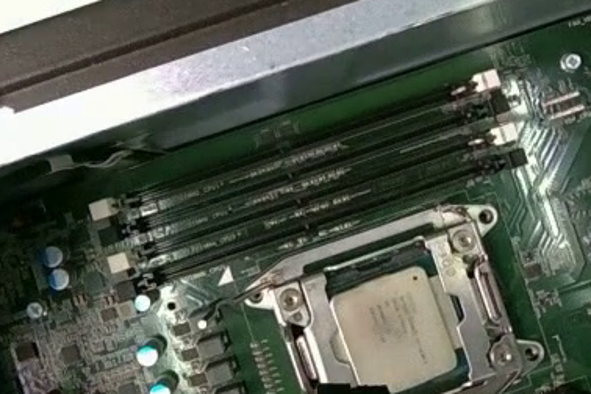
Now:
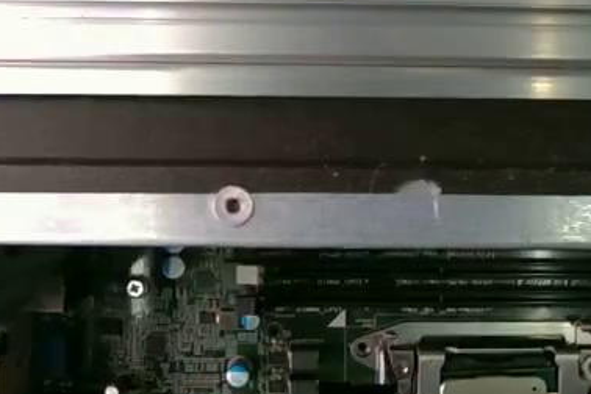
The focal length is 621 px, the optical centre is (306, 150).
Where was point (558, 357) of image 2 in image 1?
[428, 242]
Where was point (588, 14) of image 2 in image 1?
out of view
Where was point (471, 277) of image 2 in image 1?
[330, 198]
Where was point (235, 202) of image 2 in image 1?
out of view
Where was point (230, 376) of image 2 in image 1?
[140, 357]
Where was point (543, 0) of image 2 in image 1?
out of view
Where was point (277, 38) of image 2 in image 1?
hidden
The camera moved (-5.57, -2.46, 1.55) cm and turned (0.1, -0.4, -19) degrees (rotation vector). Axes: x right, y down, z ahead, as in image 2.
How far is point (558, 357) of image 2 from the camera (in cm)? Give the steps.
Same point in image 1: (428, 242)
Lens distortion: small
Corrected for the turn = (428, 242) rotated by (-0.1, 0.4, 19) degrees = (396, 279)
Shift in x = 396 − 558 = -162 px
Pixels from centre = 396 − 306 = 90 px
Depth = (focal length × move right − pixels from centre × move ahead) ÷ shift = (621 × (-5.57) − 90 × 1.55) ÷ (-162) = (-3458.97 − 139.5) ÷ (-162) = -3598.47 ÷ (-162) = 22.2 cm
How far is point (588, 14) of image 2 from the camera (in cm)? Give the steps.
Same point in image 1: out of view, so can't triangulate
Depth ≈ 26.0 cm
